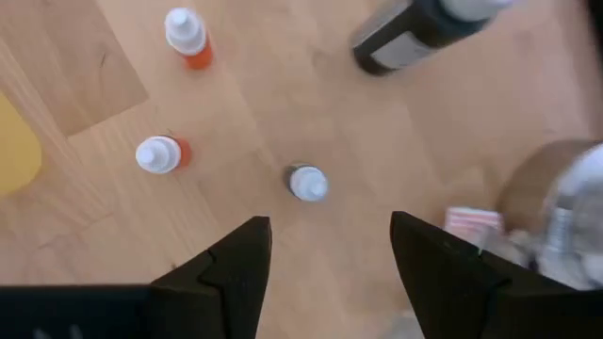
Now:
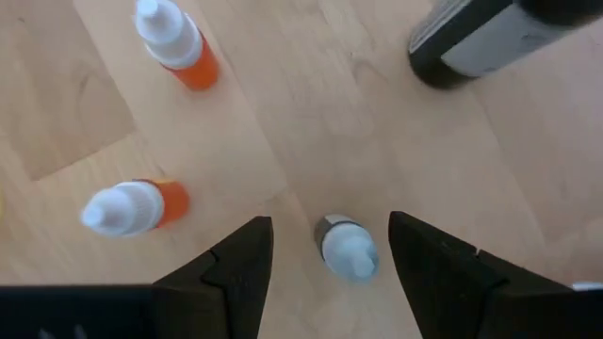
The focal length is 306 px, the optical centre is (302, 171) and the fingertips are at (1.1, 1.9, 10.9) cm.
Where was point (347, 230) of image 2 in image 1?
[307, 170]
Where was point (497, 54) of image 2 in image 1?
[404, 57]
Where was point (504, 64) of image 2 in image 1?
[410, 63]
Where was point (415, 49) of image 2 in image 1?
[355, 46]
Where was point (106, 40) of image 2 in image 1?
[119, 26]
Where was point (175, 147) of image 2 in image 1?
[180, 112]
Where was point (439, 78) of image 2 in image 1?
[372, 68]
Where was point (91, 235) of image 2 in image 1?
[117, 180]
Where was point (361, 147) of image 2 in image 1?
[316, 115]
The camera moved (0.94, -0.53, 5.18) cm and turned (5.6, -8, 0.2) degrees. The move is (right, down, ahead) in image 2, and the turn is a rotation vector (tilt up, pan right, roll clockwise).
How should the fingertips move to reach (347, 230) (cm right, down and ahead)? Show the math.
Same point in image 1: (307, 170)
Lens distortion: small
Corrected for the turn = (307, 170) rotated by (-5.6, 8, -0.2) degrees = (350, 200)
Parallax in y = 200 - 230 = -30 px
Pixels from centre = 200 - 171 = 29 px
Depth = (focal length * move down - pixels from centre * move ahead) / parallax = (306 * (-0.53) - 29 * 5.18) / (-30) = (-162.18 - 150.22) / (-30) = -312.4 / (-30) = 10.4 cm
Right of the camera = (x - centre x) * depth / focal length = (347 - 302) * 10.4 / 306 = 1.5 cm
Down from the camera = (y - centre y) * depth / focal length = (230 - 171) * 10.4 / 306 = 2.0 cm
Offset = (right, down, depth) - fingertips = (1.5, 2.0, 10.4) - (1.1, 1.9, 10.9) = (0.4, 0.1, -0.5) cm
If I closed now, would that point be between the fingertips? yes
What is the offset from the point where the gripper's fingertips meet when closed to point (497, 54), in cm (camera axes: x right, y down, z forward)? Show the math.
Same point in image 1: (404, 57)
Lens distortion: small
Corrected for the turn = (404, 57) rotated by (-5.6, 8, -0.2) degrees = (450, 84)
Parallax in x = 450 - 497 = -47 px
Pixels from centre = 450 - 302 = 148 px
Depth = (focal length * move right - pixels from centre * move ahead) / parallax = (306 * 0.94 - 148 * 5.18) / (-47) = (287.64 - 766.64) / (-47) = -479 / (-47) = 10.2 cm
Right of the camera = (x - centre x) * depth / focal length = (497 - 302) * 10.2 / 306 = 6.5 cm
Down from the camera = (y - centre y) * depth / focal length = (54 - 171) * 10.2 / 306 = -3.9 cm
Offset = (right, down, depth) - fingertips = (6.5, -3.9, 10.2) - (1.1, 1.9, 10.9) = (5.4, -5.8, -0.7) cm
If I closed now, would that point be between the fingertips? no
